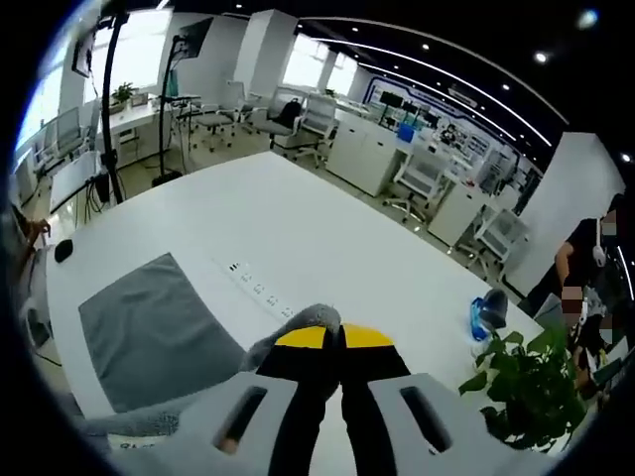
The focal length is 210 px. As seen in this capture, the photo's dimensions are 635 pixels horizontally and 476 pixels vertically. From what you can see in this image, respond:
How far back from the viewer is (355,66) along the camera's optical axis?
5.338 m

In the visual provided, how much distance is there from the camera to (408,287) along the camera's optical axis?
589mm

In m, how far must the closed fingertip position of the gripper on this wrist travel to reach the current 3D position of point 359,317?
0.376

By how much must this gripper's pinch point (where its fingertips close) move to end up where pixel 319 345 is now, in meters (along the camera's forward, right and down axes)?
(-0.042, -0.015, -0.003)

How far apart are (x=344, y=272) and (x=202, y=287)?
14.46 inches

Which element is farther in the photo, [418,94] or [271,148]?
[418,94]

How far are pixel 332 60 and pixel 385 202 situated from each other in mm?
5320

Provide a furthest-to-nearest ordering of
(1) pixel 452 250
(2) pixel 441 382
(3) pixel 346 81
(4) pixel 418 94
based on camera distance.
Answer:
(3) pixel 346 81 → (4) pixel 418 94 → (1) pixel 452 250 → (2) pixel 441 382

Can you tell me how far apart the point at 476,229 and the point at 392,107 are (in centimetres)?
442.8

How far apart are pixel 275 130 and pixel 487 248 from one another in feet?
9.473

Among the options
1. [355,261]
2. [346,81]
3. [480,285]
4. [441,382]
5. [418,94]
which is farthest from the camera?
[346,81]

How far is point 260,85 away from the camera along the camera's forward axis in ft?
12.226

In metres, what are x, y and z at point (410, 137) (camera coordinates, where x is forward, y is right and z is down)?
(2.810, 1.243, -1.439)

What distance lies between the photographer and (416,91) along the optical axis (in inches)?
195.07

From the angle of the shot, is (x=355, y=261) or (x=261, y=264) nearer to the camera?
(x=261, y=264)

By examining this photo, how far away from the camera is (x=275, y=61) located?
351.8 centimetres

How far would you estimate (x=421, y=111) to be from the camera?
15.497 feet

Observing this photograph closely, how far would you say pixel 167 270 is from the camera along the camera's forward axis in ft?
1.266

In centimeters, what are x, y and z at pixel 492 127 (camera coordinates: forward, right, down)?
(406.3, 469.1, -298.1)

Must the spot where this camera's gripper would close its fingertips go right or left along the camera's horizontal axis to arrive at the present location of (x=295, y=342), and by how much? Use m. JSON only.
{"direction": "left", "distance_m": 0.027}

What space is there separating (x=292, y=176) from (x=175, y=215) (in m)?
0.530

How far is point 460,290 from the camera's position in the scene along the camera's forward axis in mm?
647

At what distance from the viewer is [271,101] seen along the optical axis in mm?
2686

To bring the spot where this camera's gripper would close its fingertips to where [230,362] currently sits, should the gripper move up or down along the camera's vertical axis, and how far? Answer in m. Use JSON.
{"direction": "down", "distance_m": 0.189}

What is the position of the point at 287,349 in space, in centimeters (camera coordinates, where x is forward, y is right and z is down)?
(8.0, -1.8, 5.2)

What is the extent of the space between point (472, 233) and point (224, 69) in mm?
5629

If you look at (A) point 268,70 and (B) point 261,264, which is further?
(A) point 268,70
